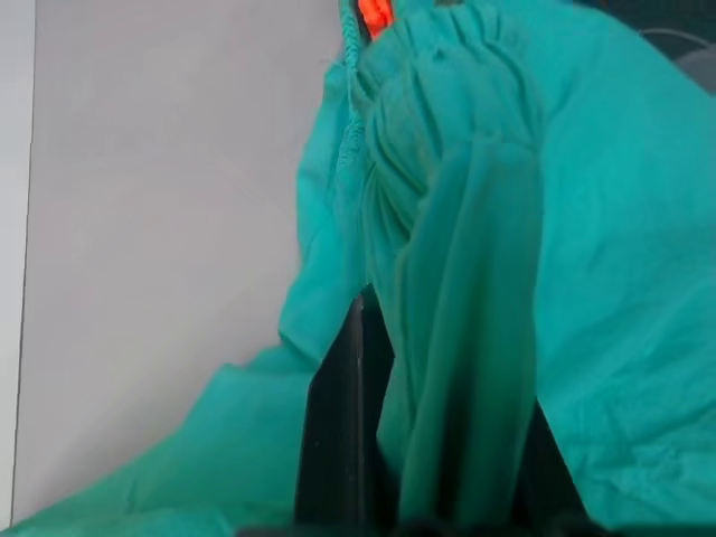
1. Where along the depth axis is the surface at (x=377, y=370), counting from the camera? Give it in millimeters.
About 68 millimeters.
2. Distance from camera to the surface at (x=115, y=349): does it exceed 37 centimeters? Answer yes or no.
No.
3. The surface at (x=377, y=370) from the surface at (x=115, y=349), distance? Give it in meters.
About 0.204 meters.
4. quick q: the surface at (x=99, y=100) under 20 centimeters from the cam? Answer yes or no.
No.
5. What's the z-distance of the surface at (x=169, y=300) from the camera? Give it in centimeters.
About 23.1 centimeters.
